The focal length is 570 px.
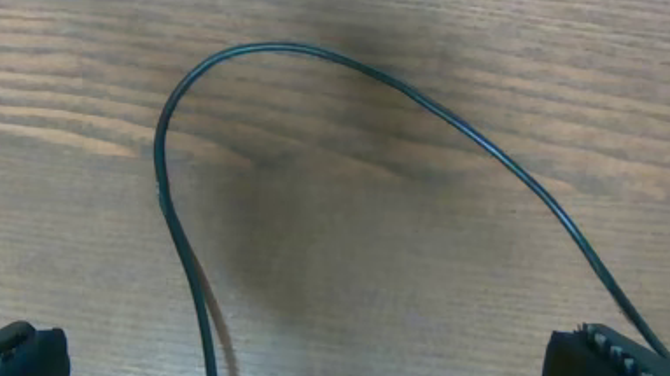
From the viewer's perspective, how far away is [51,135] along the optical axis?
11.26 inches

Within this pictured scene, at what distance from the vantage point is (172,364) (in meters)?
0.26

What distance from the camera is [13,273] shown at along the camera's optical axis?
10.47 inches

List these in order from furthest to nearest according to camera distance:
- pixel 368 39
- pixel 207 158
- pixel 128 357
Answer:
1. pixel 368 39
2. pixel 207 158
3. pixel 128 357

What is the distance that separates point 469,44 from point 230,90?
0.13 metres

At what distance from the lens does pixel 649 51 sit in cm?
31.3

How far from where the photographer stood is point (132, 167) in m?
0.28

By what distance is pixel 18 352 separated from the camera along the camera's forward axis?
3.52 inches

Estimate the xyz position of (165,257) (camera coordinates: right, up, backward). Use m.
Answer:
(-0.082, -0.033, -0.272)

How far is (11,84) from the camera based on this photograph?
29.3 cm

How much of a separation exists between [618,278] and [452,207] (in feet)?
0.28

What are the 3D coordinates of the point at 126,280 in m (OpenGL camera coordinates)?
(-0.099, -0.044, -0.268)

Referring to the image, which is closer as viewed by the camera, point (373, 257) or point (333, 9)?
point (373, 257)

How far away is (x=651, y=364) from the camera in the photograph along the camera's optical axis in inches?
3.27

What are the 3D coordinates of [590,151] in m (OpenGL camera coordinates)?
(0.130, 0.019, -0.295)

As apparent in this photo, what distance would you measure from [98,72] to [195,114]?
2.33 inches

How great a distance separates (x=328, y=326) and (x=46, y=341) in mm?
177

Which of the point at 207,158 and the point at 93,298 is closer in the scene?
the point at 93,298

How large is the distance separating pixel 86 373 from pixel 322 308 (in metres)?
0.11

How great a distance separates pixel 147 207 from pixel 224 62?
0.286 ft

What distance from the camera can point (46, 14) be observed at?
1.001ft

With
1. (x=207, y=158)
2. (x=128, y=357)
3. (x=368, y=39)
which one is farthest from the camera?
(x=368, y=39)

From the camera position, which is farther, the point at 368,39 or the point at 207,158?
the point at 368,39
